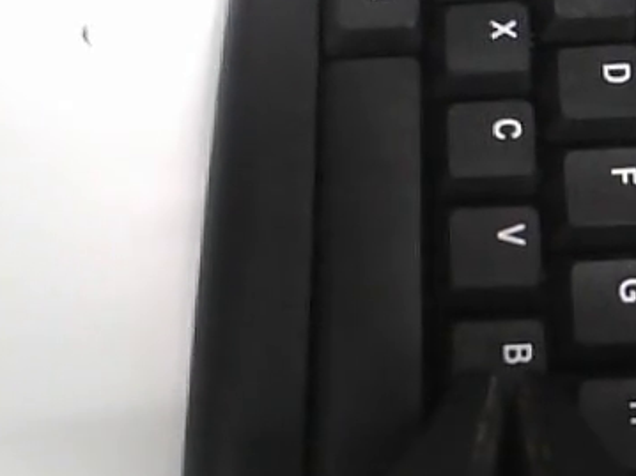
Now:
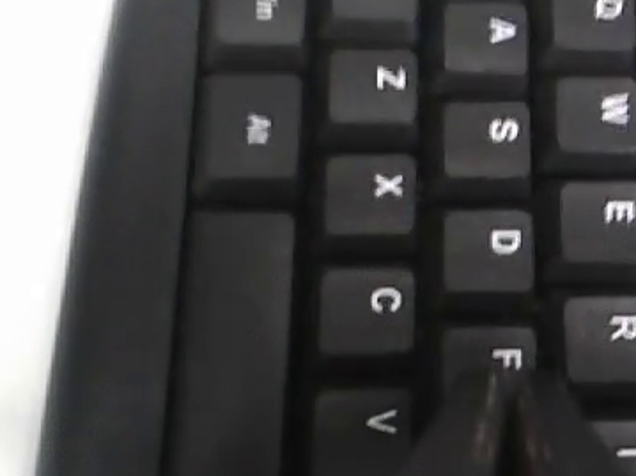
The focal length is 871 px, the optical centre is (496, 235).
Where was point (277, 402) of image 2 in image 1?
[412, 222]
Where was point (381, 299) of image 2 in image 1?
[502, 130]
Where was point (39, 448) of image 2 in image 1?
[199, 279]
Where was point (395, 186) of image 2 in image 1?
[509, 30]
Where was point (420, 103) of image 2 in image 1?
out of view
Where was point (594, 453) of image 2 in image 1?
on the gripper
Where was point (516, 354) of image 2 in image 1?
[630, 174]
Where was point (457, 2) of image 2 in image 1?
out of view
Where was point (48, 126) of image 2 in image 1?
[188, 10]
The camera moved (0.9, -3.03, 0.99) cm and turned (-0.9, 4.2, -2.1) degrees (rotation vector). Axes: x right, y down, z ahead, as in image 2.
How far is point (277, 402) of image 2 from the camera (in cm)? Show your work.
Same point in image 1: (412, 222)
Lens distortion: small
Corrected for the turn = (412, 222) rotated by (0.9, -4.2, 2.1) degrees = (348, 204)
Shift in y = 204 - 402 = -198 px
Pixels from centre = 204 - 235 = -31 px
Depth = (focal length · move down - pixels from centre · move ahead) / shift = (871 · (-3.03) - (-31) · 0.99) / (-198) = (-2639.13 - (-30.69)) / (-198) = -2608.44 / (-198) = 13.2 cm
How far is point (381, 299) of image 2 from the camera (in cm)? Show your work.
Same point in image 1: (502, 130)
Lens distortion: small
Corrected for the turn = (502, 130) rotated by (0.9, -4.2, 2.1) degrees = (442, 115)
Shift in y = 115 - 299 = -184 px
Pixels from centre = 115 - 235 = -120 px
Depth = (focal length · move down - pixels from centre · move ahead) / shift = (871 · (-3.03) - (-120) · 0.99) / (-184) = (-2639.13 - (-118.8)) / (-184) = -2520.33 / (-184) = 13.7 cm
